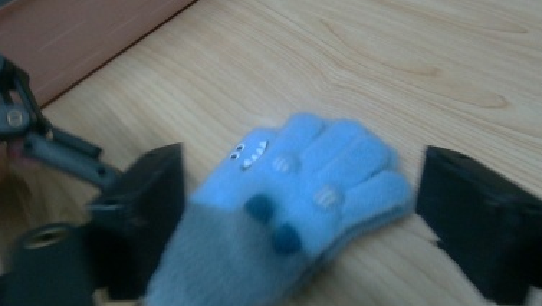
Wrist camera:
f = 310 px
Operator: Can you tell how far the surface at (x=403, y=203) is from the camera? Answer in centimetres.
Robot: 14.8 centimetres
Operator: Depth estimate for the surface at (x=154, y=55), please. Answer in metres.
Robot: 0.258 metres
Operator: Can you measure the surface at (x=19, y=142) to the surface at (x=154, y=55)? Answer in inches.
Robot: 6.3 inches
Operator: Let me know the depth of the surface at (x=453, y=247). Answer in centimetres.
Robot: 8.1 centimetres
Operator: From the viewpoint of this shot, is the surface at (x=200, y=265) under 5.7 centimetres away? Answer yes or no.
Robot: no
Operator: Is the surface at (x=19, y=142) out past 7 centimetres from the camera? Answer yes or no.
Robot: yes
